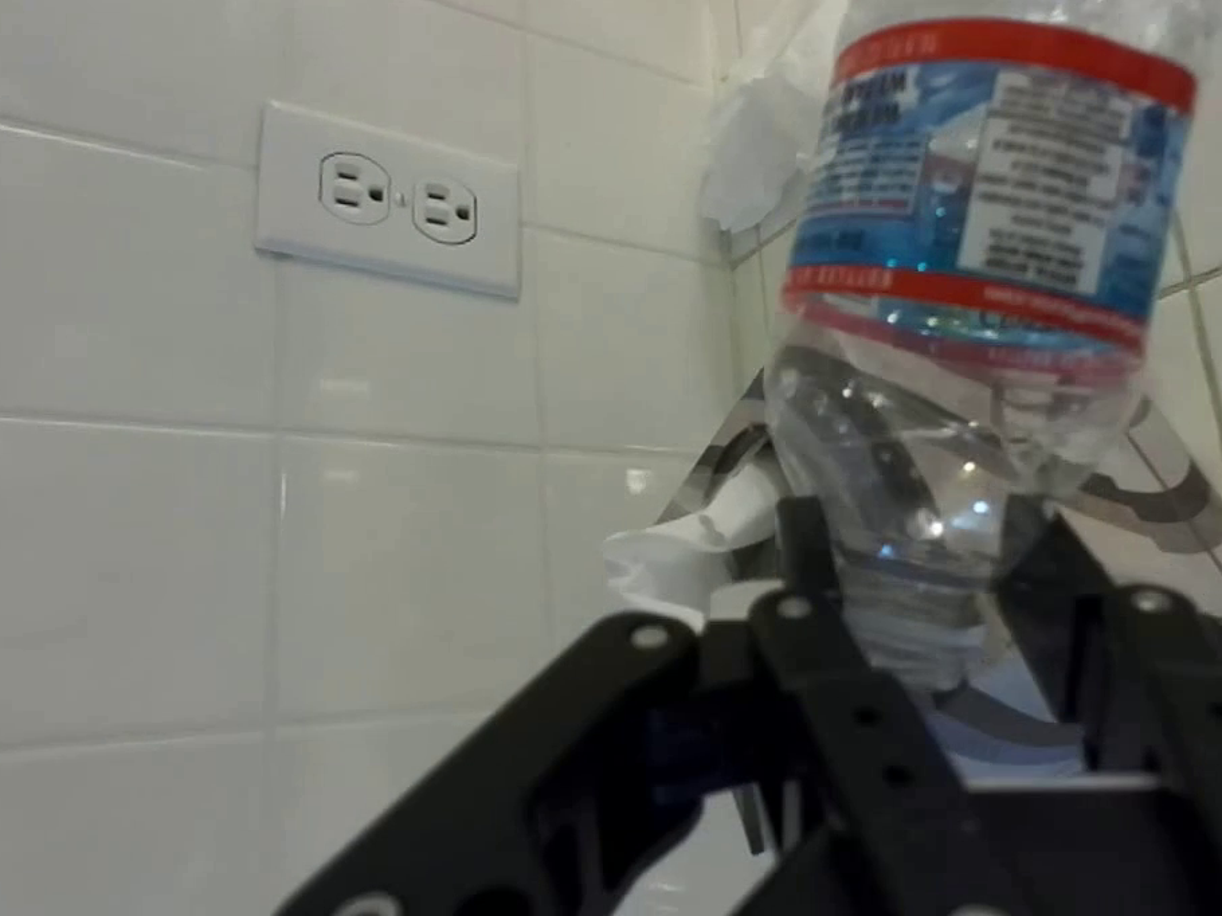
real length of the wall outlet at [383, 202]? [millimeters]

Roughly 110 mm.

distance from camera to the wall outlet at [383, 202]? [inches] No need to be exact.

The wall outlet at [383, 202] sits about 17 in away.

